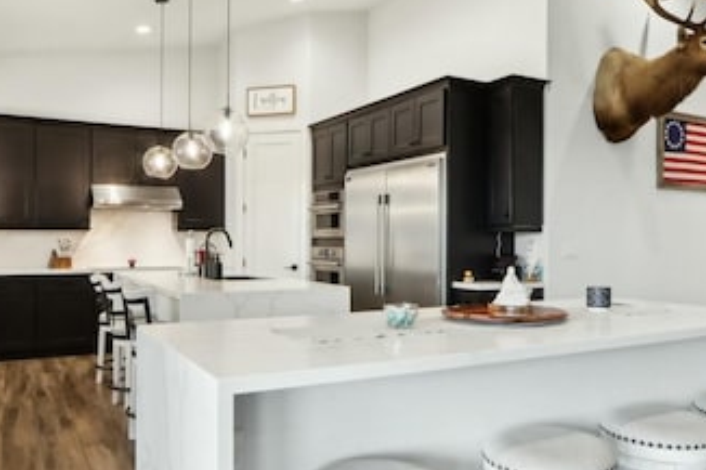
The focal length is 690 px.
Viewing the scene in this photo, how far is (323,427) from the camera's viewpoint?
2.06 meters

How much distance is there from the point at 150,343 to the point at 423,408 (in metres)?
0.89

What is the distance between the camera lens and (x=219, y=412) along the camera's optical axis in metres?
1.55

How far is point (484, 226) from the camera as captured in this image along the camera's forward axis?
17.3ft

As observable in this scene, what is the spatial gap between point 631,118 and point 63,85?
5.82m

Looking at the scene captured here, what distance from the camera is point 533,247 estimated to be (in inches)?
201

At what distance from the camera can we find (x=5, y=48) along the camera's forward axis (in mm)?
7197

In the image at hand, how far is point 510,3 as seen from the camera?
532 cm

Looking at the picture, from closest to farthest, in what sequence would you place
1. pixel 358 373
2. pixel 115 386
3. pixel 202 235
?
pixel 358 373 → pixel 115 386 → pixel 202 235

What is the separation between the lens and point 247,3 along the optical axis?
663 cm

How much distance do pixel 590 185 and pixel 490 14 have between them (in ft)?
5.28

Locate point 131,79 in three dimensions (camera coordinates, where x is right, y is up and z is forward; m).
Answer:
(-2.43, 1.74, 7.99)

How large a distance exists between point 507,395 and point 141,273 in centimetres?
457

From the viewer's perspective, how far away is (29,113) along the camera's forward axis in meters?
7.54

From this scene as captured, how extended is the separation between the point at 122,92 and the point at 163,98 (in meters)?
0.44

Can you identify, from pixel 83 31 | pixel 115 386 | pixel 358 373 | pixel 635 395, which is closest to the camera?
pixel 358 373

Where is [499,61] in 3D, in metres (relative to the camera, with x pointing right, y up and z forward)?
(1.18, 1.38, 5.43)

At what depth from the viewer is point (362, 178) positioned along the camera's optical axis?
628 centimetres

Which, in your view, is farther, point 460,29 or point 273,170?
point 273,170

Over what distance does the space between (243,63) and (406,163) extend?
10.3 ft

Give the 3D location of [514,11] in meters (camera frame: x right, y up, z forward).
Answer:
(1.26, 1.74, 5.28)

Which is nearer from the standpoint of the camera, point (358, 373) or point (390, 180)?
point (358, 373)

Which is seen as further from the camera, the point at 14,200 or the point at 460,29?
the point at 14,200
